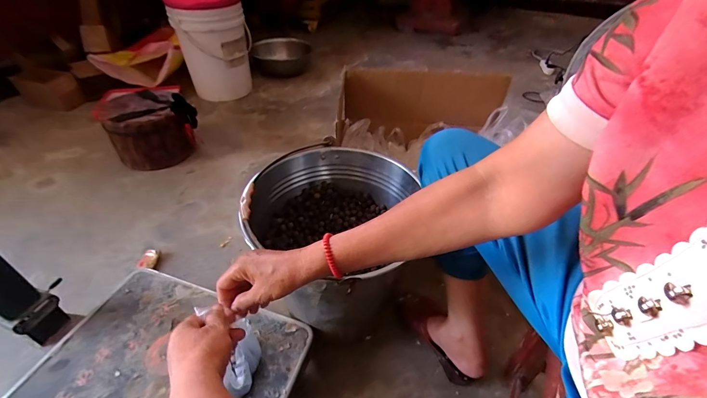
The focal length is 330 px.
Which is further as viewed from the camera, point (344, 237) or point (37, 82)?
point (37, 82)

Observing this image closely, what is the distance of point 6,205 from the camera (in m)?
0.919

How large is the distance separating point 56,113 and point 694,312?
190.0cm

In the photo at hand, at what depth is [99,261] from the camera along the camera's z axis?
2.602 feet

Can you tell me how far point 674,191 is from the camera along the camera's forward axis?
19.0 centimetres

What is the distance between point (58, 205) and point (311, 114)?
3.094 ft

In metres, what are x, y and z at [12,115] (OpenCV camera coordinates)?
(-1.371, -0.334, 1.315)

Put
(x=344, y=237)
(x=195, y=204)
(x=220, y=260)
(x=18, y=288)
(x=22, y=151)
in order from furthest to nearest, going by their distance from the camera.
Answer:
(x=22, y=151), (x=195, y=204), (x=220, y=260), (x=18, y=288), (x=344, y=237)

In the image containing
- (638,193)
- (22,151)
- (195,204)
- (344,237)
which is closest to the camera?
(638,193)

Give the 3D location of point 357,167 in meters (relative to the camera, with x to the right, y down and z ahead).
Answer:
(0.008, -0.068, 0.708)

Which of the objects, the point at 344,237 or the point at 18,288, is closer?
the point at 344,237

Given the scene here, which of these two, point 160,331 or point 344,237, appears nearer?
point 344,237

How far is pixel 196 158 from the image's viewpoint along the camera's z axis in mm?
1164

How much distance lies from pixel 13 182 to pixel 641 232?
149.9 cm

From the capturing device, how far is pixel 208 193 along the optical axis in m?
1.019

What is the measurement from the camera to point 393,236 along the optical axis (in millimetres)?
339

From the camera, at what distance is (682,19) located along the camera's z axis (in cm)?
16.9

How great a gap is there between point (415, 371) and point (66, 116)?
1638mm

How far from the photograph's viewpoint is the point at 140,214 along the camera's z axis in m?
0.959

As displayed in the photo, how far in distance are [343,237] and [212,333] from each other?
0.159 metres

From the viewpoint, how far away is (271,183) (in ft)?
2.170

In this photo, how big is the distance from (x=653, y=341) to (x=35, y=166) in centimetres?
153.0

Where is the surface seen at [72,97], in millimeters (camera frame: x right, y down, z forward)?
(-1207, -437, 1403)
